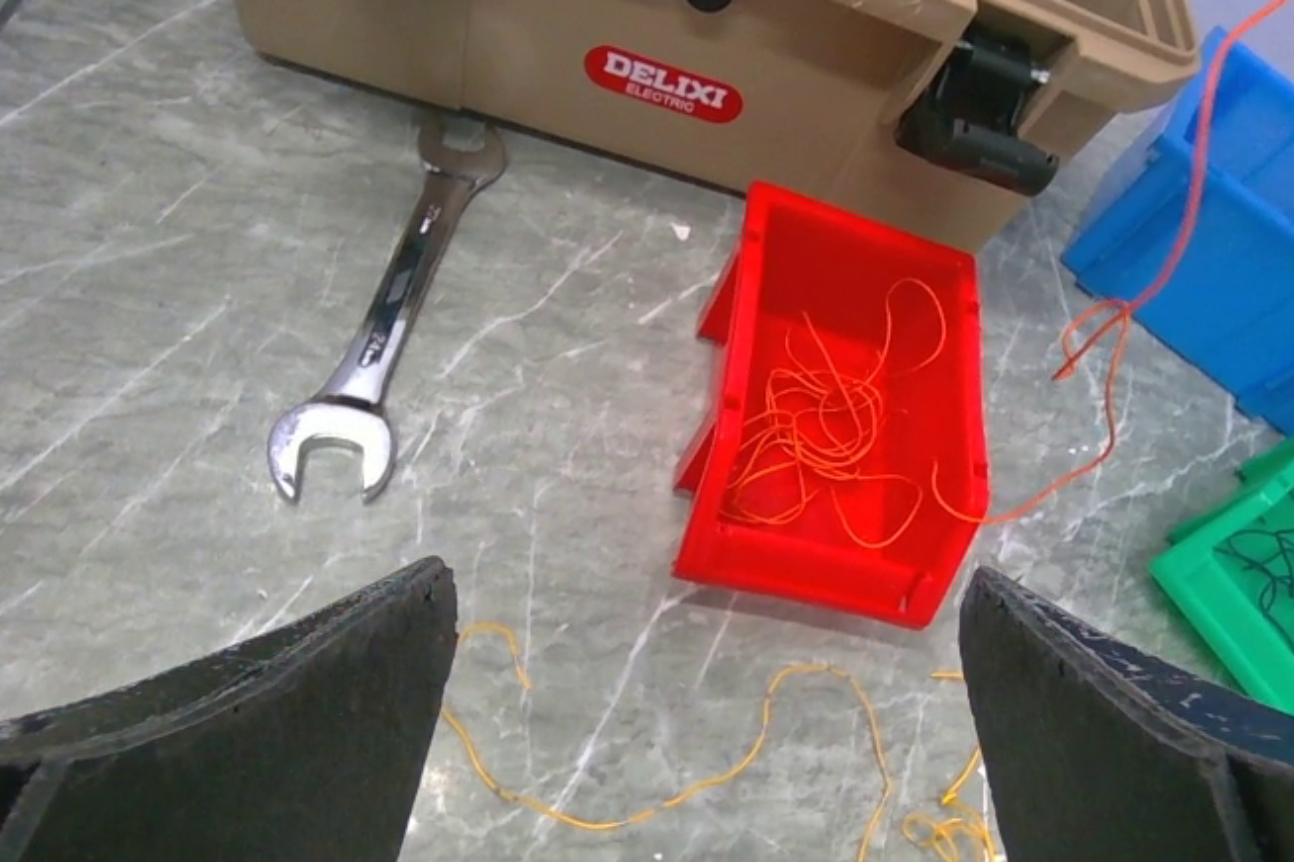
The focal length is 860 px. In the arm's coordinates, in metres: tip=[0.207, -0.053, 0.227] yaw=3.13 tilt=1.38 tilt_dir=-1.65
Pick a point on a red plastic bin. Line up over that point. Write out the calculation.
Red plastic bin: at (818, 265)
Where the gripper would land: (527, 767)
Gap right in the picture ≈ 0.103 m
Gap up in the picture ≈ 0.238 m
Picture right, in the arm's axes = (cos(yaw), sin(yaw)) = (cos(3.13), sin(3.13)) = (-1.000, 0.012)
Picture up, in the arm's axes = (-sin(yaw), cos(yaw)) = (-0.012, -1.000)
Move = gap right × picture right + gap up × picture up = 0.103 × (-1.000, 0.012) + 0.238 × (-0.012, -1.000) = (-0.106, -0.237) m
Target = tip + move = (0.207, -0.053) + (-0.106, -0.237) = (0.101, -0.290) m
Length of the move = √((-0.106)² + (-0.237)²) = 0.260 m
Lined up before moving (within 0.02 m)? 0.260 ≥ 0.02, so no
